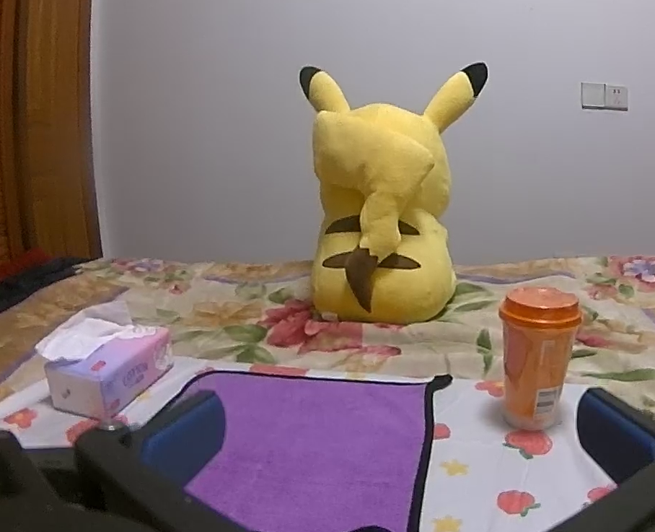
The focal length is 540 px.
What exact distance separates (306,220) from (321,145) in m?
1.11

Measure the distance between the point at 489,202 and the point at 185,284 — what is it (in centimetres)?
112.0

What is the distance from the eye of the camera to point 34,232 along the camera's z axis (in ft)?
3.60

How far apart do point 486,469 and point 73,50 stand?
2119 mm

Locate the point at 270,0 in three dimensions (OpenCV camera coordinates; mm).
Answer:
(-232, -959, 1772)

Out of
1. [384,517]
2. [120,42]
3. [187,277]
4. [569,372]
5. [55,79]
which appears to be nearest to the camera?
[384,517]

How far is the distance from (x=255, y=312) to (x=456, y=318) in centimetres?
36.3

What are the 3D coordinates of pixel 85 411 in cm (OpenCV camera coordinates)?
(-28.1, 16.2, 55.0)

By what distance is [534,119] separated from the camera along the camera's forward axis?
167.0cm

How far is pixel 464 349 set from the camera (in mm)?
741

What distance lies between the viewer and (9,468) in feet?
0.24

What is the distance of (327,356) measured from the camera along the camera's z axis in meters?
0.75

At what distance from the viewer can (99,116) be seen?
2.05 meters

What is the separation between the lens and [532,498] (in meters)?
0.39

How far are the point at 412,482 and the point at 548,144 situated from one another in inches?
60.86

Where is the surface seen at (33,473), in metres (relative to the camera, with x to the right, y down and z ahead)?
(-0.048, 0.032, 0.071)

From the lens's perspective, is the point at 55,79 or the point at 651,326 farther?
the point at 55,79

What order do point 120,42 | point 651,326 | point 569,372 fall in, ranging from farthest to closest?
point 120,42
point 651,326
point 569,372

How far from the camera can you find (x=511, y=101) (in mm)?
1676

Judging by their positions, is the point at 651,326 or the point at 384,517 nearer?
the point at 384,517

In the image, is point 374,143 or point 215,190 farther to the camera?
point 215,190

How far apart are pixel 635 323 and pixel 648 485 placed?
84.7 centimetres

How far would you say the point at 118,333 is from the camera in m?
0.64
